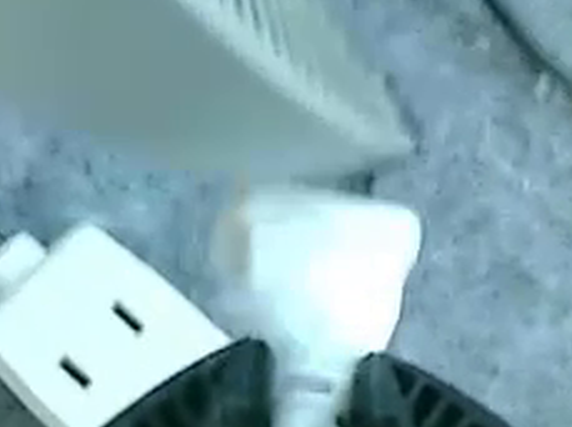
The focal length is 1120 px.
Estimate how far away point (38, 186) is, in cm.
20.8
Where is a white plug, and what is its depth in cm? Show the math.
Position in the image: (83, 330)
Edge pixels: (16, 392), (143, 265)
Size in pixels = √((143 - 16)² + (392 - 265)²) = 180 px
Actual size ≈ 2.8 cm
Depth = focal length × actual size / size in pixels = 1120 × 2.8 / 180 = 17.4 cm
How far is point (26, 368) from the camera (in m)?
0.18
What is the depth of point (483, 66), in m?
0.23
